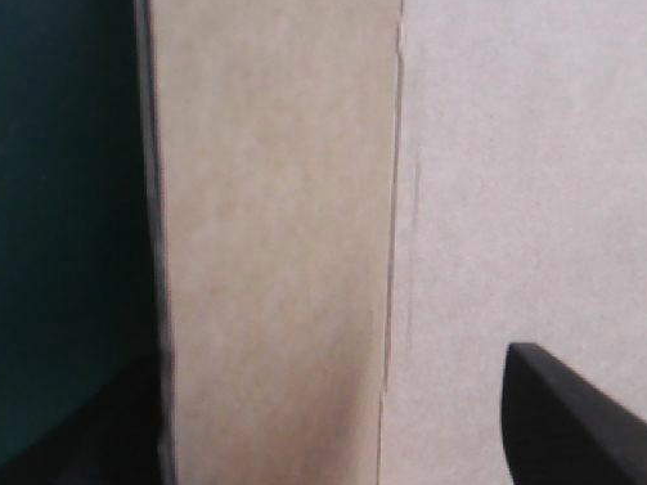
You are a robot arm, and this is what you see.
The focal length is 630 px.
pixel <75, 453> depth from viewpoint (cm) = 8.4
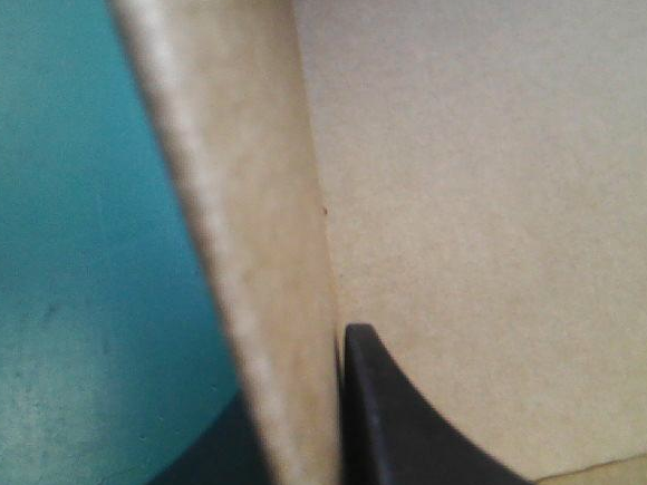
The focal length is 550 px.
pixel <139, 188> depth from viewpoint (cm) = 28.7
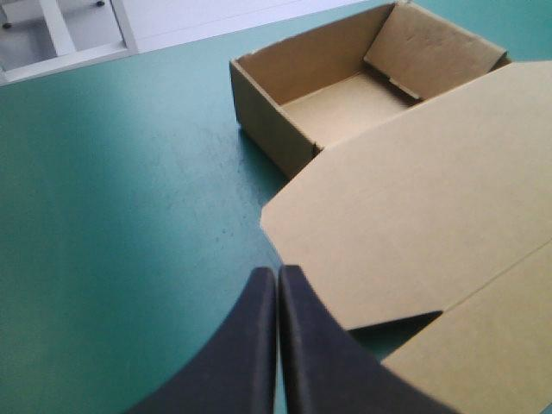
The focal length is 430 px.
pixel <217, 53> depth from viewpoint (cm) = 73.0
